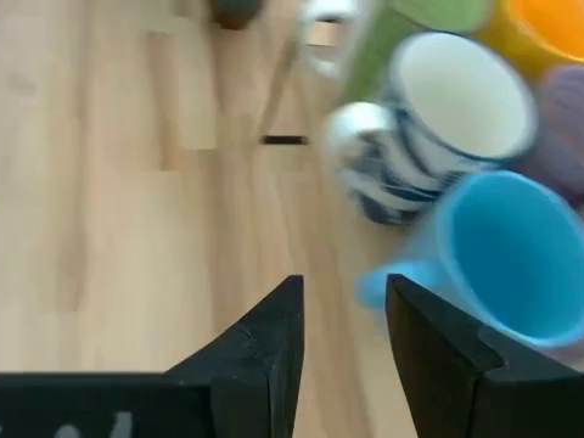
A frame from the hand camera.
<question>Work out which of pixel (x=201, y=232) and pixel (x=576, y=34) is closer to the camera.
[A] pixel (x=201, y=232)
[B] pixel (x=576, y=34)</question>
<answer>[B] pixel (x=576, y=34)</answer>
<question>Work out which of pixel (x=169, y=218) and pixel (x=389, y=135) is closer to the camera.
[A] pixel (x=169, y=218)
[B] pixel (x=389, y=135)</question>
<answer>[B] pixel (x=389, y=135)</answer>
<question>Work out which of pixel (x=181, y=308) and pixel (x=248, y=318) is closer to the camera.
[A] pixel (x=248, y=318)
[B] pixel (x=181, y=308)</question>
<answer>[A] pixel (x=248, y=318)</answer>
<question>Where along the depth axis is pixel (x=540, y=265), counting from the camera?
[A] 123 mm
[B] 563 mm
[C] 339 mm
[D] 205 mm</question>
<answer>[D] 205 mm</answer>
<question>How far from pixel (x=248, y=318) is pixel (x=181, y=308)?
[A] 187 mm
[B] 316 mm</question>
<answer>[B] 316 mm</answer>
